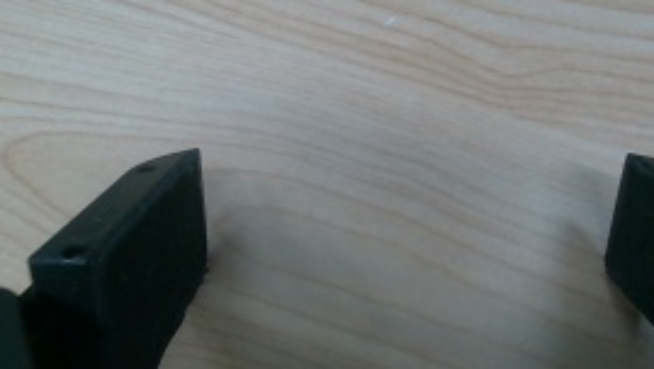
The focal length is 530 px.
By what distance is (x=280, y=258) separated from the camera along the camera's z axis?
4.24 inches

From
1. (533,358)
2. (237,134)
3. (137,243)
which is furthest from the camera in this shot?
(237,134)

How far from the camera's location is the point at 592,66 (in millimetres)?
123

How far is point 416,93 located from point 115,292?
8.0 cm

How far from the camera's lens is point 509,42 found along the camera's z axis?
0.414ft

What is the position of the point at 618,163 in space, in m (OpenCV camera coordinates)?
(0.064, -0.005, 0.112)

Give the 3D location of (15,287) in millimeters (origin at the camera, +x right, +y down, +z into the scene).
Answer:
(-62, 20, 109)

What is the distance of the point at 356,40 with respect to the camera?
0.421 ft

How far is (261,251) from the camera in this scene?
10.9 centimetres

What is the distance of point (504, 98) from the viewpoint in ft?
0.394

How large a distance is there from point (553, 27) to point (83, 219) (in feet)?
0.373

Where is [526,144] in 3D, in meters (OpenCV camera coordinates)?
(0.044, -0.009, 0.115)

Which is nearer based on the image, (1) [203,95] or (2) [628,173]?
(2) [628,173]

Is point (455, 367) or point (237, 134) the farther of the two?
point (237, 134)

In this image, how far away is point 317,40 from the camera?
0.129 meters

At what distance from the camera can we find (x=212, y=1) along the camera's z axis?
5.34 inches

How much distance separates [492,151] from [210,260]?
0.064 m

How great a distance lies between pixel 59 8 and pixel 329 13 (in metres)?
0.070

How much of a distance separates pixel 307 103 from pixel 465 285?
0.053m

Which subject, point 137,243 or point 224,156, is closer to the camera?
point 137,243

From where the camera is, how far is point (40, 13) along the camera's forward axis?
0.449 ft

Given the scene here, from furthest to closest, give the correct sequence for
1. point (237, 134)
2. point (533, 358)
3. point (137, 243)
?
point (237, 134) → point (533, 358) → point (137, 243)

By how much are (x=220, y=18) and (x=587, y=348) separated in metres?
0.111
